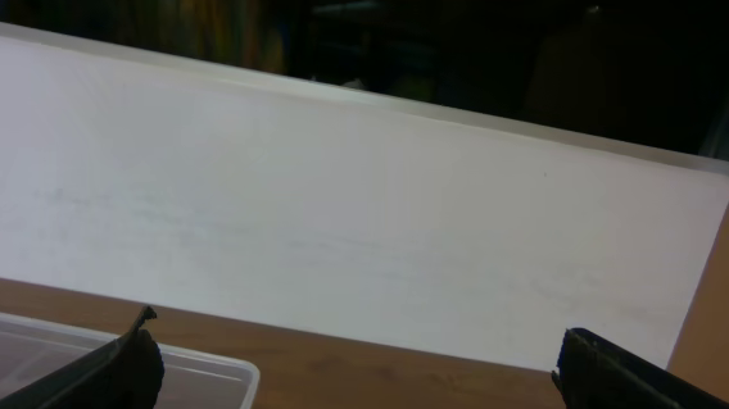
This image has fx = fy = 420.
Prompt: Please compute the straight-line distance between the surface at 324,216 and the surface at 711,371.
Response: Approximately 0.604 meters.

Prompt: Could you work out the distance between the surface at 430,318 and the surface at 578,26?
Response: They're about 0.485 meters apart.

Prompt: how far away is the surface at 177,133 from the camera in this shot
Response: Around 0.588 meters.

Prompt: In this image, is the surface at 578,26 over 0.3 meters away from the camera?
Response: yes

Prompt: The surface at 368,189 — depth?
Response: Its depth is about 0.610 meters.

Prompt: distance camera the surface at 430,318
Response: 0.647 meters or so.

Prompt: What depth does the camera see the surface at 711,371 at?
Response: Roughly 0.602 meters.

